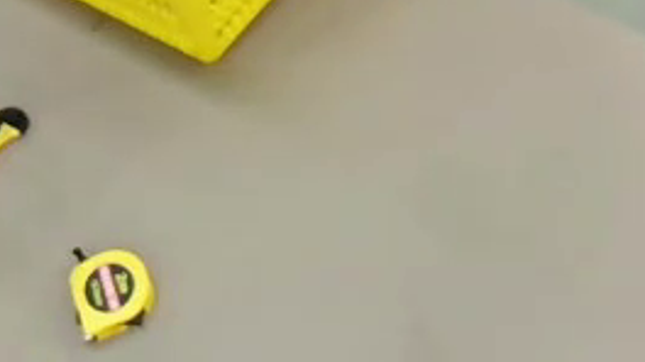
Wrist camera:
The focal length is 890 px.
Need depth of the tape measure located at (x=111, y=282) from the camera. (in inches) Maybe 25.5 in.
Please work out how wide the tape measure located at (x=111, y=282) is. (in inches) Close to 2.4 in.
